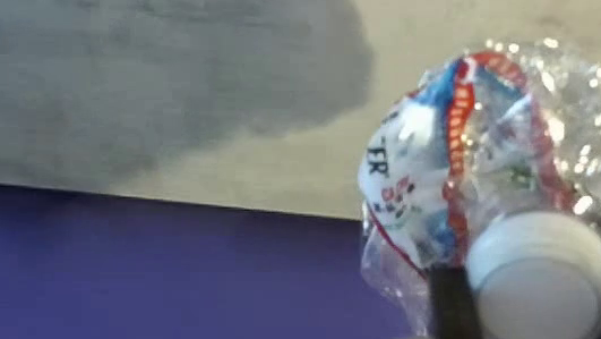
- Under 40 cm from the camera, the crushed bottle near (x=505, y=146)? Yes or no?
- Yes
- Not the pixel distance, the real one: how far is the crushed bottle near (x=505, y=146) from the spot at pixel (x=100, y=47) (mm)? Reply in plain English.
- A straight line from the crushed bottle near (x=505, y=146) to the spot at pixel (x=100, y=47) would be 299 mm long.
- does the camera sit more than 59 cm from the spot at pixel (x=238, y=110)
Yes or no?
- No
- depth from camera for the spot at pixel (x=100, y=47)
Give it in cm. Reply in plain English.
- From the lens, the spot at pixel (x=100, y=47) is about 43.7 cm away.
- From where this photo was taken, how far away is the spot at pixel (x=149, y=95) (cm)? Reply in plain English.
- The spot at pixel (x=149, y=95) sits 44.9 cm from the camera.
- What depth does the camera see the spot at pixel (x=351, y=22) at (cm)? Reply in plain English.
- The spot at pixel (x=351, y=22) is at a depth of 40.2 cm.
